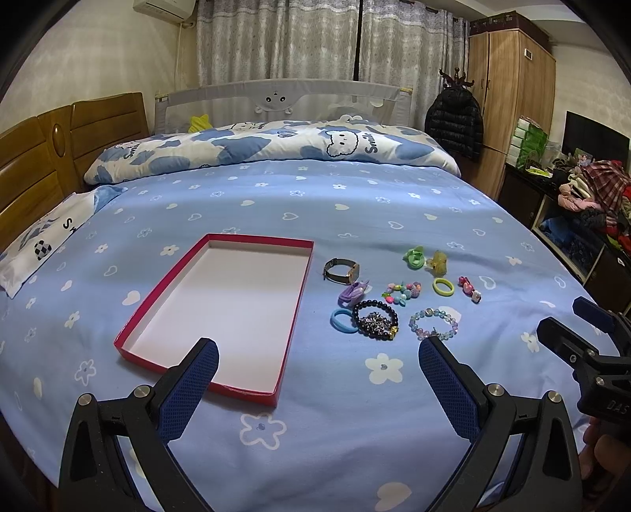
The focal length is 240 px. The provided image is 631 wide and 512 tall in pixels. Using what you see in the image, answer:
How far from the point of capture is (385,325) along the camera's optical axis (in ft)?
0.97

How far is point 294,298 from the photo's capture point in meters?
0.34

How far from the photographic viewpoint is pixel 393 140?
3.507 feet

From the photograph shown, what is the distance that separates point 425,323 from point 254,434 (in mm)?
250

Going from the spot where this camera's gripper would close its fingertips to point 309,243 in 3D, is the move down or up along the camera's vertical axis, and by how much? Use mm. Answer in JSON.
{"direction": "up", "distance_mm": 81}

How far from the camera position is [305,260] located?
0.42 m

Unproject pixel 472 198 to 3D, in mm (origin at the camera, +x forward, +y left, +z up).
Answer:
(754, -570, 267)

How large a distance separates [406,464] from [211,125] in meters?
1.95

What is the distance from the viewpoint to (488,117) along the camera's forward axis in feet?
4.79

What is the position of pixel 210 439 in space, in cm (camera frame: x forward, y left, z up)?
(17.0, 10.1, -15.8)

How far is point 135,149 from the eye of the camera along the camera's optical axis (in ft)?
2.99

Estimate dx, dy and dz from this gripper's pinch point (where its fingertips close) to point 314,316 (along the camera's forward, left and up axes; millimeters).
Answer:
(185, 6, -26)

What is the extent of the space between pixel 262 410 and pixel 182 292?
9.06 inches

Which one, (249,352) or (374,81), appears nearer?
(249,352)

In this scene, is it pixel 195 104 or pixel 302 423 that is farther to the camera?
pixel 195 104

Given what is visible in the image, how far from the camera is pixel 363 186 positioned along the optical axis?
2.462 feet

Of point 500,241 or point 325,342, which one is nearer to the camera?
point 325,342

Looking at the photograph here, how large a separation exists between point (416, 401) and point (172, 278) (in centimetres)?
37.5

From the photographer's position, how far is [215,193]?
2.209ft

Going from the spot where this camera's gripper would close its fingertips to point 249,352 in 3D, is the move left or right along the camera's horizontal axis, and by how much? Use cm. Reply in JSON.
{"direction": "left", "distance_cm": 8.1}

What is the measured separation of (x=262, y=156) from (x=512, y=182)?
6.159 feet

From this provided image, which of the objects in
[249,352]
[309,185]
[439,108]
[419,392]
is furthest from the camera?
[439,108]

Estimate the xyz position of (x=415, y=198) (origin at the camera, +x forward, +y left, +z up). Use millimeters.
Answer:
(714, -308, 228)

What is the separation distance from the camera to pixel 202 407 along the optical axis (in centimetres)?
19.6

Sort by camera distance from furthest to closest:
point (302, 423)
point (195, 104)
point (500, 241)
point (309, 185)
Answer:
point (195, 104) > point (309, 185) > point (500, 241) > point (302, 423)

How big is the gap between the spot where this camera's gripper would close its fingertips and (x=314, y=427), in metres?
0.12

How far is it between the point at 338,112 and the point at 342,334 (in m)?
1.65
